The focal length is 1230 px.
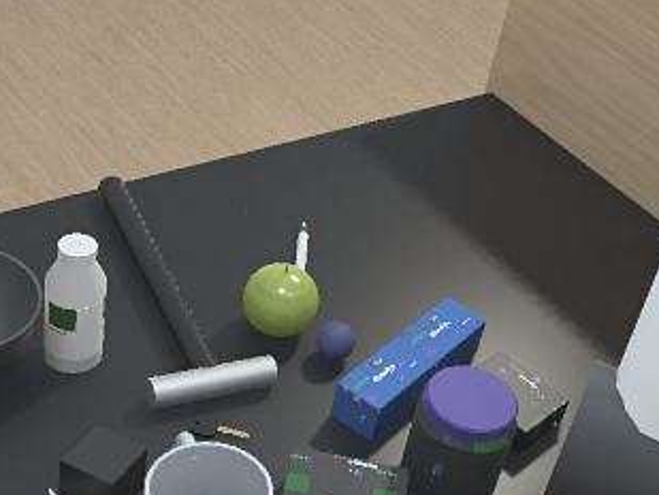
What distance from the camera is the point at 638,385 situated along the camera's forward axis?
837 mm

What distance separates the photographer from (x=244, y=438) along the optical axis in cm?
105.3

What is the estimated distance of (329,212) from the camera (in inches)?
52.61

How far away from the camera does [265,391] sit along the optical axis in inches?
43.42

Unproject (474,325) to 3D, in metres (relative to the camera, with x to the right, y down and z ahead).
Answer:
(0.137, 0.074, 1.159)

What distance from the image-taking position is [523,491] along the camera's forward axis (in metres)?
1.052

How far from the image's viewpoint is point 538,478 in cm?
106.7

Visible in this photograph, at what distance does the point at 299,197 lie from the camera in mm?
1349

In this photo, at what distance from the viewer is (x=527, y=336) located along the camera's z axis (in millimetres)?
1222

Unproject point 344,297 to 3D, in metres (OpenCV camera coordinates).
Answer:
(0.015, 0.050, 1.225)
